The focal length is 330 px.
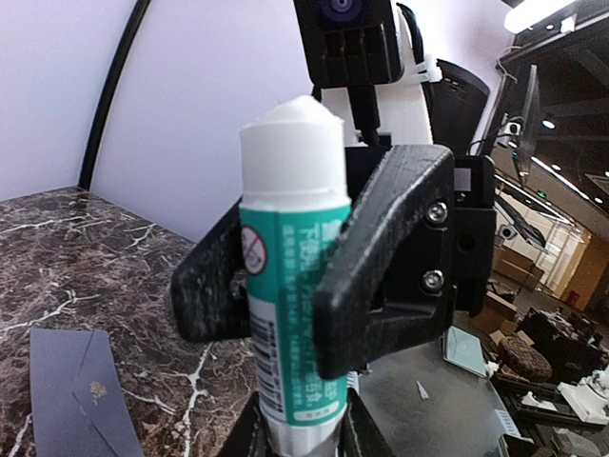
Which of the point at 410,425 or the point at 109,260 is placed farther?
the point at 109,260

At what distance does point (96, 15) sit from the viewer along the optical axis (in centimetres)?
59.9

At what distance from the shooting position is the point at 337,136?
0.06 meters

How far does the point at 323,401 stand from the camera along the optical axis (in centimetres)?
6.8

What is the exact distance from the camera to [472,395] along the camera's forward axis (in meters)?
0.55

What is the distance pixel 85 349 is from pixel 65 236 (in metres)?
0.32

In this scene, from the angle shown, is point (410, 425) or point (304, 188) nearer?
point (304, 188)

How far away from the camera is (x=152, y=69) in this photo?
2.545ft

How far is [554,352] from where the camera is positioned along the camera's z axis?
7.738ft

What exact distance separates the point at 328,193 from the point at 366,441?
56mm

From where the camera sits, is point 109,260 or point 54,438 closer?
point 54,438

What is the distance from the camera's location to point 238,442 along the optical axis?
0.06m

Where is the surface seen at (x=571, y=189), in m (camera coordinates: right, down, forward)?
(3.914, -0.569, 3.484)

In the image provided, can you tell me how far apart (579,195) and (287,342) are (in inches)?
211.18

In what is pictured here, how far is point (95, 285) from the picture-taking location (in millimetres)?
462

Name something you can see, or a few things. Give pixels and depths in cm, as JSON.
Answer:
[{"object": "envelope", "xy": [68, 395], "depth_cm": 26.1}, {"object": "glue stick", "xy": [290, 162], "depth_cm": 5.9}, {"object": "bench", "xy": [56, 248], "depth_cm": 49.4}]

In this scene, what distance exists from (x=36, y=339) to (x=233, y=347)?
289 mm

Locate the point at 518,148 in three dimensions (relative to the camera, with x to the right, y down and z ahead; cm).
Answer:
(44.8, -16.6, 54.3)
